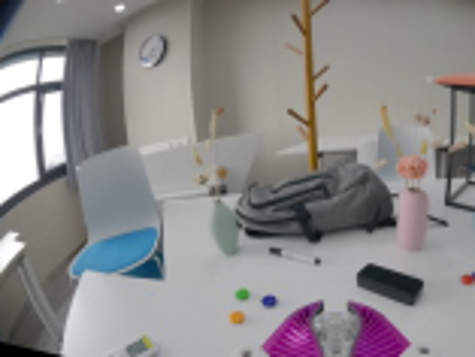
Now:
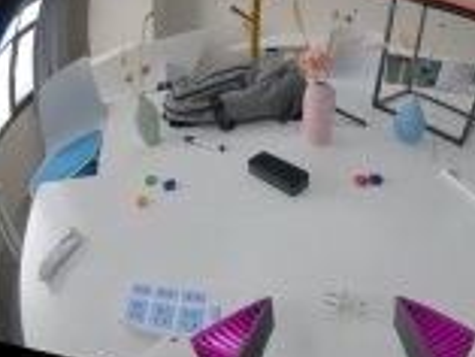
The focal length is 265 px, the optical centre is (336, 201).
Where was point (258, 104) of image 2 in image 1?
[346, 214]
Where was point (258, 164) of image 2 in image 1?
[368, 277]
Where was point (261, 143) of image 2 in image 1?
[357, 254]
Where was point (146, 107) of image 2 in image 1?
[224, 214]
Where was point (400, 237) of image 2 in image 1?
out of view
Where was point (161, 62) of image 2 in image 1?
[213, 164]
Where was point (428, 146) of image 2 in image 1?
out of view
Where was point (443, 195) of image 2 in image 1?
out of view
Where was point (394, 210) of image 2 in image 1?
out of view
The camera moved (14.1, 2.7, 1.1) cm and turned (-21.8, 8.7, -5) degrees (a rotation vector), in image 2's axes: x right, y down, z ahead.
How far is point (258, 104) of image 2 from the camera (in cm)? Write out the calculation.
In image 1: (346, 214)
Lens distortion: too large to triangulate
Depth ≈ 68.0 cm
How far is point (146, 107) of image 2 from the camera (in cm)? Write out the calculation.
In image 1: (224, 214)
Lens distortion: too large to triangulate
Depth ≈ 53.7 cm
